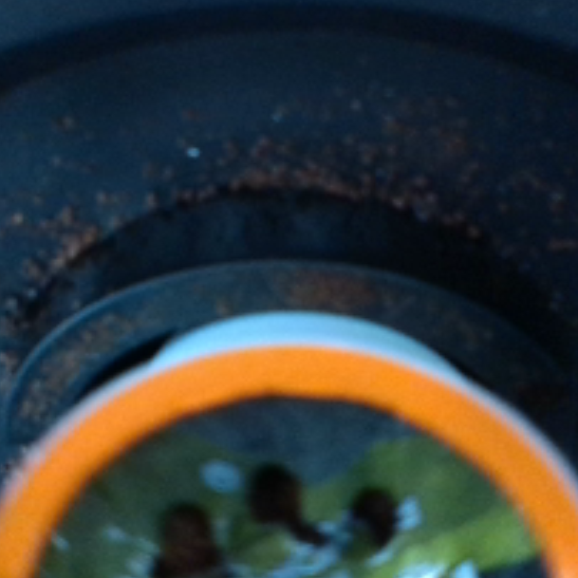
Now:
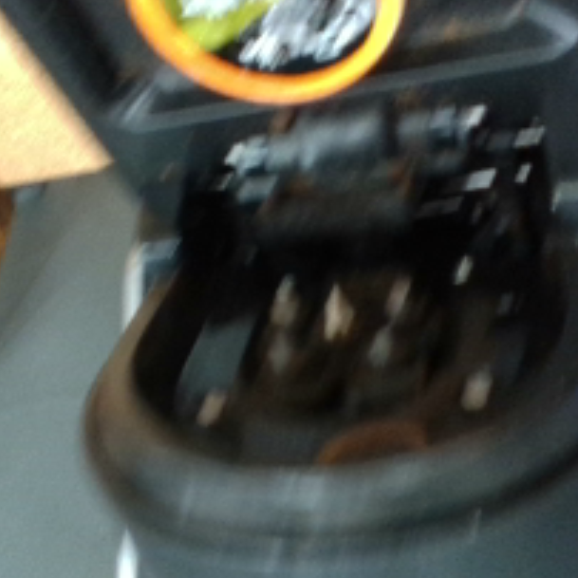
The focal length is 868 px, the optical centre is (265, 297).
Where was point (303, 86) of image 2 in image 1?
out of view
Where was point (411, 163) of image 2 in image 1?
out of view
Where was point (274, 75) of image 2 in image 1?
out of view
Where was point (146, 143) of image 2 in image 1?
out of view
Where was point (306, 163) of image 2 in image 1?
out of view
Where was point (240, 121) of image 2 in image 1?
out of view
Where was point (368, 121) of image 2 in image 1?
out of view
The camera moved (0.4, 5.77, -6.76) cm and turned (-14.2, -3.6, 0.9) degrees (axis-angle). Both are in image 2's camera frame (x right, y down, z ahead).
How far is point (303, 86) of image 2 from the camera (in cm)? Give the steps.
In image 1: out of view, so can't triangulate
Estimated depth: about 17.1 cm
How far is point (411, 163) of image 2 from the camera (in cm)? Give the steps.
In image 1: out of view, so can't triangulate
Estimated depth: about 18.7 cm
